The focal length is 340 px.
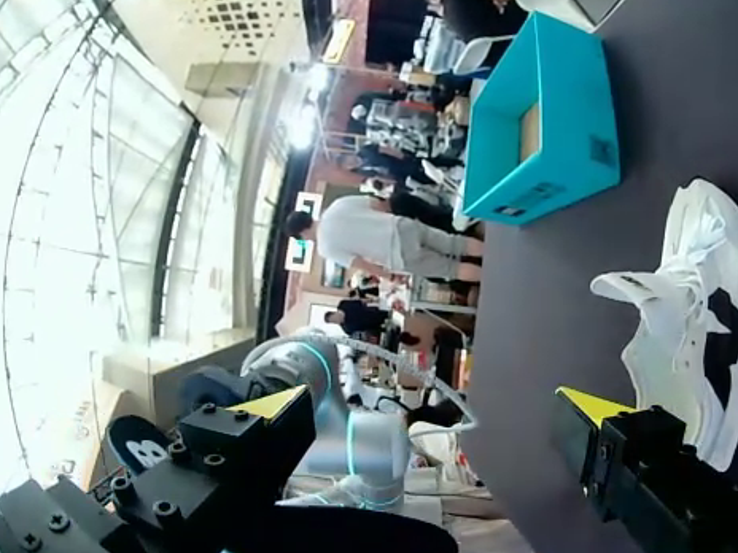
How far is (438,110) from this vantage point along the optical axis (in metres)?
4.446

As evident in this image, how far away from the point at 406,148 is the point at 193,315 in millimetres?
5124

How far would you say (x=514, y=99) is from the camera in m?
0.649

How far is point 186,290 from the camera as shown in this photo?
6004mm

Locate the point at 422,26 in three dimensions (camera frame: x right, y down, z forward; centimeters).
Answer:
(66.2, -412.3, 434.9)

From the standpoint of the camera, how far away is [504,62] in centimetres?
53.2

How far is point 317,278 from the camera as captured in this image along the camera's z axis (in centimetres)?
691.3

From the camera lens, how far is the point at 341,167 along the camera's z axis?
6371 millimetres

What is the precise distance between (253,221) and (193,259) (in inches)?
57.64

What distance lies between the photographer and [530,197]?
513 mm

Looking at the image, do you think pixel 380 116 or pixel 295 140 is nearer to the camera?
pixel 380 116

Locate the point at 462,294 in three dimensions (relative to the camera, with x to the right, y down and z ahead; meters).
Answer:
(0.817, 0.163, 2.871)

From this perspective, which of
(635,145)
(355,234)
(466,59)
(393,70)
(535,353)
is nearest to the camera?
(635,145)

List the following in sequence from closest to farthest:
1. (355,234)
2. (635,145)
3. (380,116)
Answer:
1. (635,145)
2. (355,234)
3. (380,116)

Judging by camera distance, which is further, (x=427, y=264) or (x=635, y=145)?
(x=427, y=264)

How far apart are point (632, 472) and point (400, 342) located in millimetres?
2759

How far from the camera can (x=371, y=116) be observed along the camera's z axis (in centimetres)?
441.7

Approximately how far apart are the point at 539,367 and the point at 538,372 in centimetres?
1.0

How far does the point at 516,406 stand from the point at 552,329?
203 mm

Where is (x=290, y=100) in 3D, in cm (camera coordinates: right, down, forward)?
(-170.2, -342.8, 590.1)

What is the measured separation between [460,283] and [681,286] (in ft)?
8.863

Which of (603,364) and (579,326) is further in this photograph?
(579,326)

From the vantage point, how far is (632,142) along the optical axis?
33.1cm
